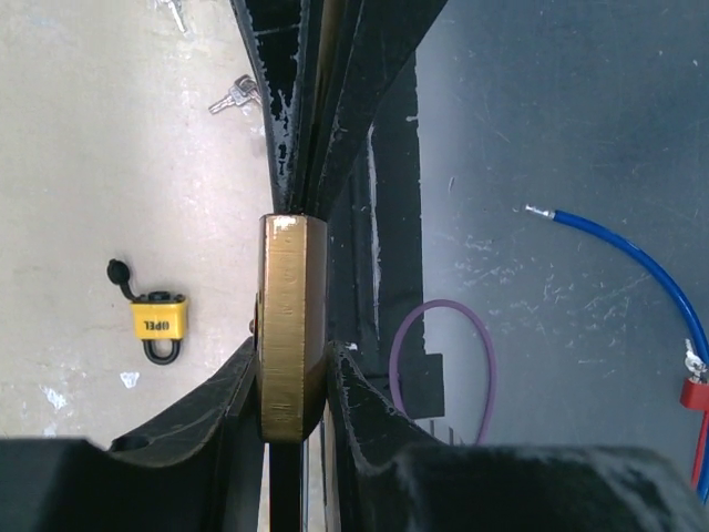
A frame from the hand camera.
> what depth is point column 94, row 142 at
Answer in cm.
The camera is separated from point column 94, row 142 by 42 cm.
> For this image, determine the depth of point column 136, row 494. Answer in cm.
The estimated depth of point column 136, row 494 from the camera is 3 cm.
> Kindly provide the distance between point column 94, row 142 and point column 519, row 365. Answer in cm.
Point column 94, row 142 and point column 519, row 365 sit about 47 cm from each other.
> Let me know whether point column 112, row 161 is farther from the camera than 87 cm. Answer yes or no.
No.
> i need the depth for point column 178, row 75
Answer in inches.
The depth of point column 178, row 75 is 17 in.
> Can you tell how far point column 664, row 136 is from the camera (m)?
The distance from the camera to point column 664, row 136 is 0.53 m.
